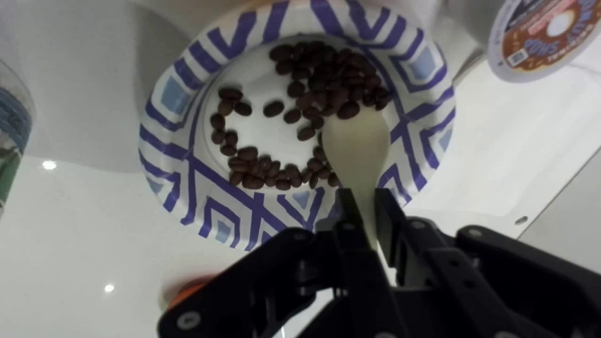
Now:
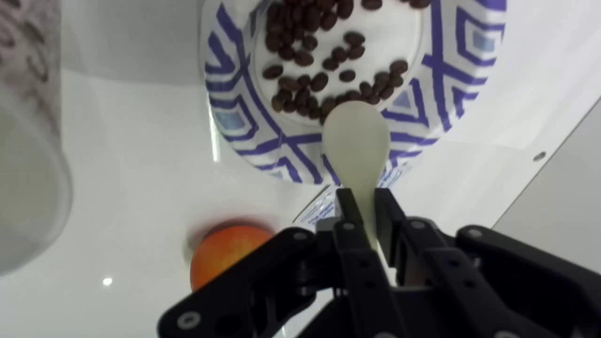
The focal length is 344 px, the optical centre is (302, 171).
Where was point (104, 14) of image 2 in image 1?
[70, 109]
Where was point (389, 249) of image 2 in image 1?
on the gripper
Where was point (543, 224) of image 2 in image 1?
hidden
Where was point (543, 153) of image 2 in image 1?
[525, 217]
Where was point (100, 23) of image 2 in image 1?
[67, 117]
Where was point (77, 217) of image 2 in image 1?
[50, 274]
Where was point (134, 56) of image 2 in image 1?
[101, 142]
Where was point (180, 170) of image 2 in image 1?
[151, 234]
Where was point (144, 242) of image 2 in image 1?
[118, 294]
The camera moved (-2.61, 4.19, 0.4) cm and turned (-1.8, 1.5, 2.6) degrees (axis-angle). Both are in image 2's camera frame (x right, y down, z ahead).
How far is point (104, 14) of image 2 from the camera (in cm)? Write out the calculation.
In image 1: (70, 109)
Lens distortion: small
Corrected for the turn = (70, 109) rotated by (1.8, -1.5, -2.6) degrees = (52, 108)
Parallax in y = 108 - 14 = 94 px
Pixels from centre = 108 - 171 = -63 px
Depth = (focal length * move down - pixels from centre * move ahead) / parallax = (344 * 4.19 - (-63) * 0.4) / 94 = (1441.36 - (-25.2)) / 94 = 1466.56 / 94 = 15.6 cm
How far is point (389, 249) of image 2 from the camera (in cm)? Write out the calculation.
In image 1: it moves with the camera, so can't triangulate
Depth by eye: about 14.1 cm
